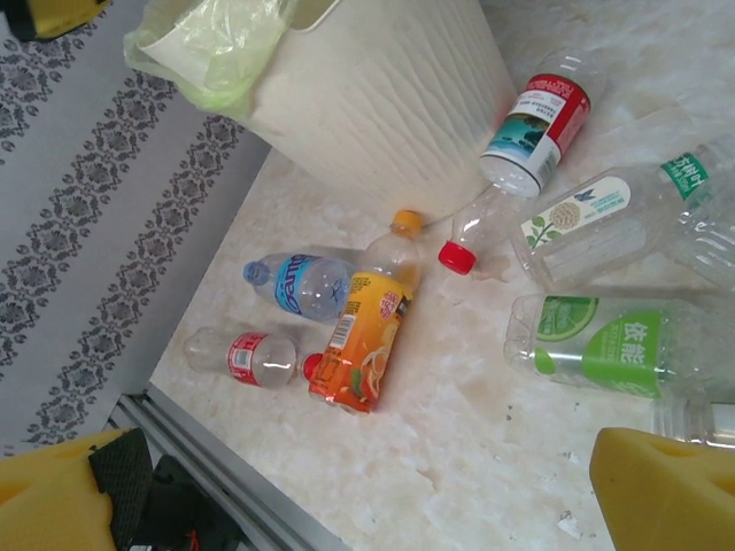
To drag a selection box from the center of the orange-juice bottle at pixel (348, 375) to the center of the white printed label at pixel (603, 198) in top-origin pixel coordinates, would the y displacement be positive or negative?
Negative
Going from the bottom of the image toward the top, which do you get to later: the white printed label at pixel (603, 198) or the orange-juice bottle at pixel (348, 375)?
The white printed label
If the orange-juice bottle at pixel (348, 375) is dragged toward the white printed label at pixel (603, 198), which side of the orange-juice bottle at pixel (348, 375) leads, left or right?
Right
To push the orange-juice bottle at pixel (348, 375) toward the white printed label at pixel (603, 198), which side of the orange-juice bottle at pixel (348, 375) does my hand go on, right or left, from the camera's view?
Left
